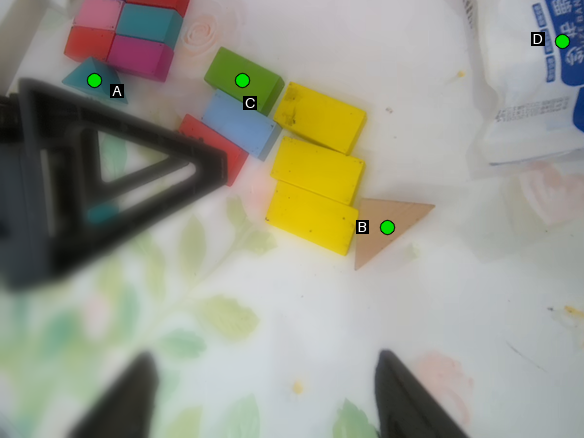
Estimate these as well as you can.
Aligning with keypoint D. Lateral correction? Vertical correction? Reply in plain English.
15.5 centimeters right and 7.2 centimeters up should do it.
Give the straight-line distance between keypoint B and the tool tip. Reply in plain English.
Around 12.3 centimeters to keypoint B.
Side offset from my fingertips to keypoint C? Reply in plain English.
It's 1.9 centimeters left.
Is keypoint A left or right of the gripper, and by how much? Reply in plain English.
Should be 15.5 centimeters left.
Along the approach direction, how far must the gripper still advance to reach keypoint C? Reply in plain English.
20.0 centimeters ahead.
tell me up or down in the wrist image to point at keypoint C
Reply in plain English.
Looks like up.
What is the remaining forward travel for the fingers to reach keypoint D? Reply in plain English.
Estimated 12.2 centimeters.
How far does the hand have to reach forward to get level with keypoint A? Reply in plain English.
It's 23.6 centimeters.
